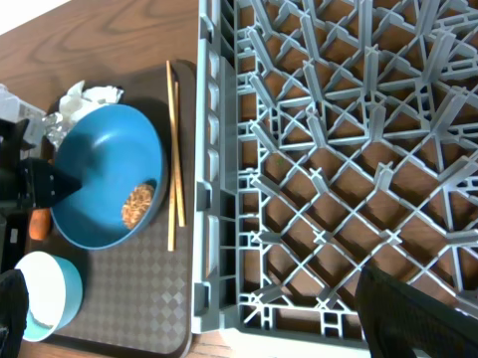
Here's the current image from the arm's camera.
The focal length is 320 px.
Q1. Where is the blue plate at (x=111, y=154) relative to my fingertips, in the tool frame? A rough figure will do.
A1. 13 centimetres to the left, 10 centimetres down and 39 centimetres forward

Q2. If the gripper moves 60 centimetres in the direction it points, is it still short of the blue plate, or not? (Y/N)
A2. N

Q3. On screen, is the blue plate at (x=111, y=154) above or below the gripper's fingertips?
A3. above

